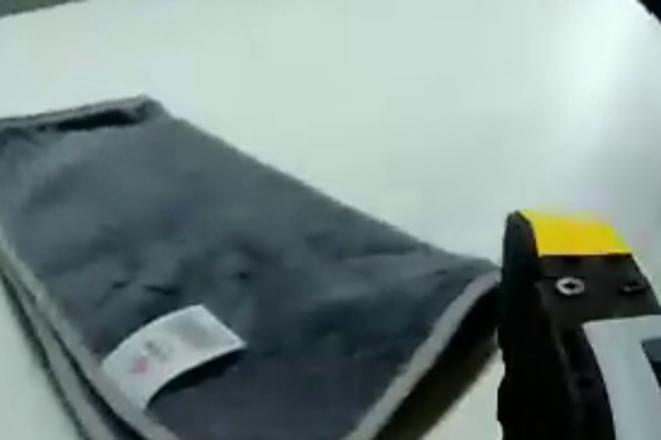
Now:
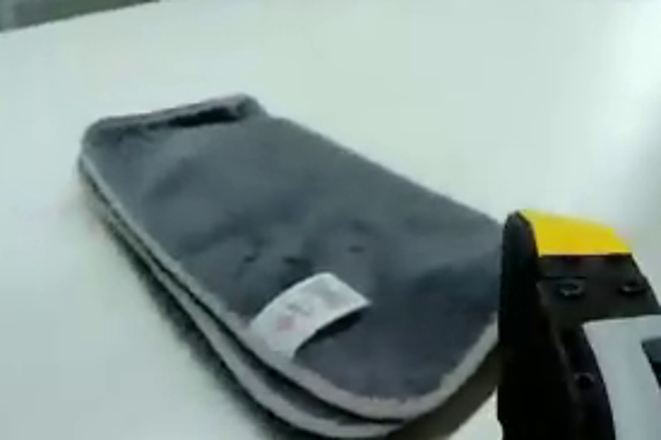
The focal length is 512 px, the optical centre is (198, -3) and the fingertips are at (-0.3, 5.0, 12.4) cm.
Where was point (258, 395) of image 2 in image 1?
out of view
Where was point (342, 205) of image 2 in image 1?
[234, 221]
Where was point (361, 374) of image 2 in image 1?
[227, 434]
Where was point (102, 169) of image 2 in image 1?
out of view
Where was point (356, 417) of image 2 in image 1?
out of view
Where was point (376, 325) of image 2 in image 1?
[253, 372]
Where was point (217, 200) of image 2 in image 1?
[95, 213]
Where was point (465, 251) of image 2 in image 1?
[376, 277]
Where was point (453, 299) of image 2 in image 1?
[355, 338]
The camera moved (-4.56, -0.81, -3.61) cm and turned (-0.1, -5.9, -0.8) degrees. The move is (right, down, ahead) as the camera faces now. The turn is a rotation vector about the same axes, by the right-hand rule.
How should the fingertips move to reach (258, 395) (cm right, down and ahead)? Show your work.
Match in image 1: out of view, so can't triangulate
Depth ≈ 15.8 cm
Right of the camera ≈ 2.4 cm
Down from the camera ≈ 16.0 cm
Offset = (right, down, depth) − fingertips = (2.4, 16.0, 15.8) − (-0.3, 5.0, 12.4) = (2.7, 11.0, 3.4) cm
Between the fingers? no
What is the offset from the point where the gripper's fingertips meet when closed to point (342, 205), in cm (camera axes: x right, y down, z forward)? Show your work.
Match in image 1: (234, 221)
Lens distortion: too large to triangulate
Depth ≈ 29.4 cm
Right of the camera ≈ 9.1 cm
Down from the camera ≈ 13.1 cm
Offset = (right, down, depth) − fingertips = (9.1, 13.1, 29.4) − (-0.3, 5.0, 12.4) = (9.4, 8.1, 17.0) cm
Between the fingers? no
